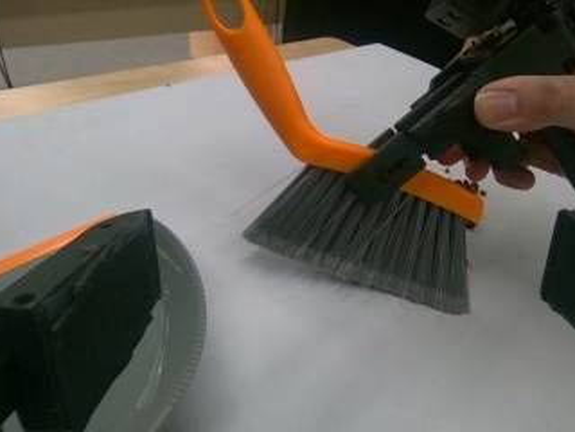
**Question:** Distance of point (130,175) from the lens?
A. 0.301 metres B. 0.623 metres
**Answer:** A.

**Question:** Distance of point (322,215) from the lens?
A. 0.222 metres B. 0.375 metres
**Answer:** A.

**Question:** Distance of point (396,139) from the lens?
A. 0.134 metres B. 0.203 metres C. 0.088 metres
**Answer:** B.

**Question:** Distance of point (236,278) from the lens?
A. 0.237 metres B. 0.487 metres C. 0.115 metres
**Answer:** A.

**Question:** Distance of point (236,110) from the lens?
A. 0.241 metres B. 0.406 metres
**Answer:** B.

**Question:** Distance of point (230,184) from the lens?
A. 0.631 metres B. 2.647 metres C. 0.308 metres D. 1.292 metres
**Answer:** C.

